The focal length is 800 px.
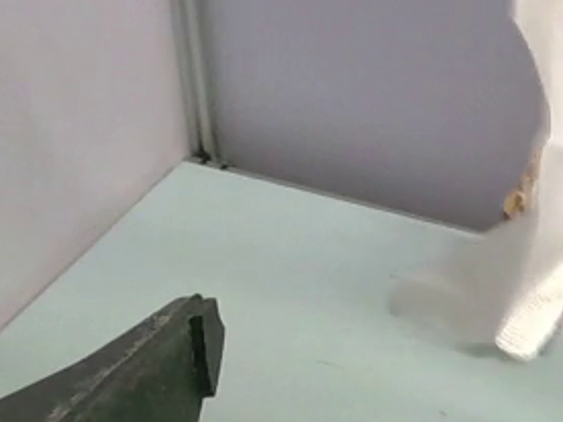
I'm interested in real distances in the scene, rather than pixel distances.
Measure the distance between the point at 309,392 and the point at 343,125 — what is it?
0.384 m

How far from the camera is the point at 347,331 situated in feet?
2.598

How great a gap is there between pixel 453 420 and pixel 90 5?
0.550 metres

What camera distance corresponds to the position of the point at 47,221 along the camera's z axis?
0.864 metres

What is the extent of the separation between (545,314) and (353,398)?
562 mm

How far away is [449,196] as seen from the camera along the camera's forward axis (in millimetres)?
978

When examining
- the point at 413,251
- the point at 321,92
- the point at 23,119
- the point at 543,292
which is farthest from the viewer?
the point at 321,92

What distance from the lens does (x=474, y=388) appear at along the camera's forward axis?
2.366 feet

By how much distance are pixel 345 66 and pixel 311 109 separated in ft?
0.271

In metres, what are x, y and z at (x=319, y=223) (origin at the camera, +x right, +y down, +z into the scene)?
(0.046, 0.014, 0.936)

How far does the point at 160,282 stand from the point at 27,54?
26.1 centimetres

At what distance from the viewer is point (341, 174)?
104.0cm

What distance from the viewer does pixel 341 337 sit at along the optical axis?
30.88 inches

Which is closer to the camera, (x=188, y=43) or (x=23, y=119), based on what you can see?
(x=23, y=119)

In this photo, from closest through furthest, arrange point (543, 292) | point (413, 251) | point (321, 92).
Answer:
point (543, 292), point (413, 251), point (321, 92)

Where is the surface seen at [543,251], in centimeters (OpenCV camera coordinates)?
(6.3, 1.0, 18.6)

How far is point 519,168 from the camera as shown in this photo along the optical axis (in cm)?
90.9

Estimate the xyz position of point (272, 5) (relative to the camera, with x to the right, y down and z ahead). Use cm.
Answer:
(-0.8, -24.2, 95.0)

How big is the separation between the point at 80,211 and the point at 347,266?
0.978 ft

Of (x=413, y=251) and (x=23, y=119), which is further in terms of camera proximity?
(x=413, y=251)

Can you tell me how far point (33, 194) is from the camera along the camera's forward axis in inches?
32.95

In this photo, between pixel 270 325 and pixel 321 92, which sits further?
pixel 321 92

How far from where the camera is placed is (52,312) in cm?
83.8
